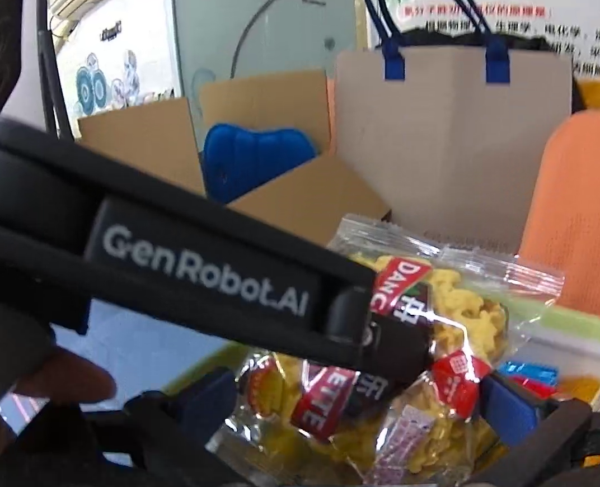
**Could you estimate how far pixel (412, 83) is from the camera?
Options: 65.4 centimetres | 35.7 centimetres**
65.4 centimetres

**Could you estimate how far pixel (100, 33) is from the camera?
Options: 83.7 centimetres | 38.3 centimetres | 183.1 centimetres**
183.1 centimetres

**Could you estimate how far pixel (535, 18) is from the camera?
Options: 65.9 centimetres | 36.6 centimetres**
65.9 centimetres

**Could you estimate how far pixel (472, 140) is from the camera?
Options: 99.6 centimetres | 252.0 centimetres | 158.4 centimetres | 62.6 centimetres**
62.6 centimetres

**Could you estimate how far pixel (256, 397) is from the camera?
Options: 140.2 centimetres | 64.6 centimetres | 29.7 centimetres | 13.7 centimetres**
13.7 centimetres

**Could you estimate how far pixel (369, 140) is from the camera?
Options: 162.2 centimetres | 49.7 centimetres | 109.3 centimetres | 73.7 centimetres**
73.7 centimetres

